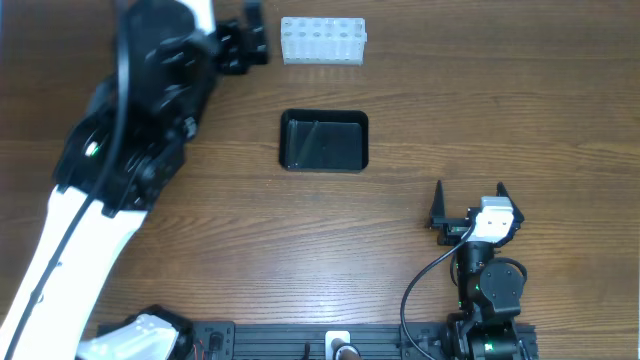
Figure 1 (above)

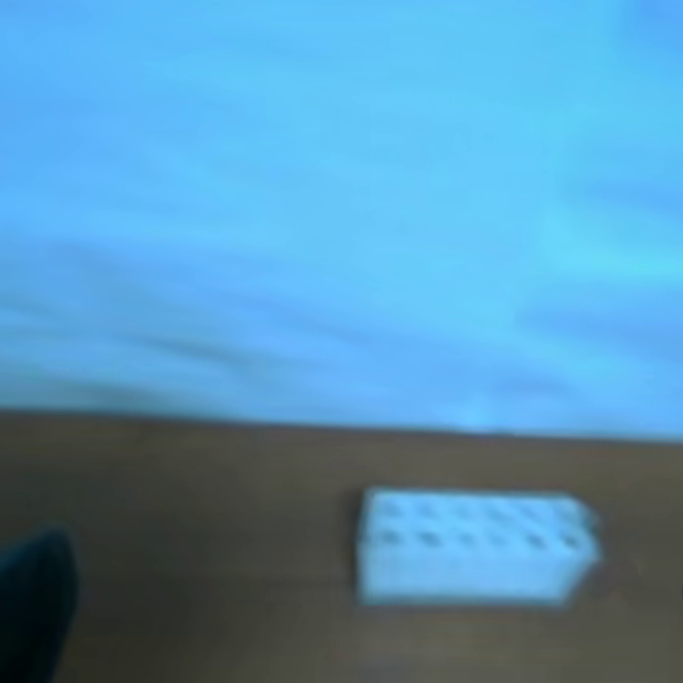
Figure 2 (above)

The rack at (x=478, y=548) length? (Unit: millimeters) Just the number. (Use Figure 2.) 196
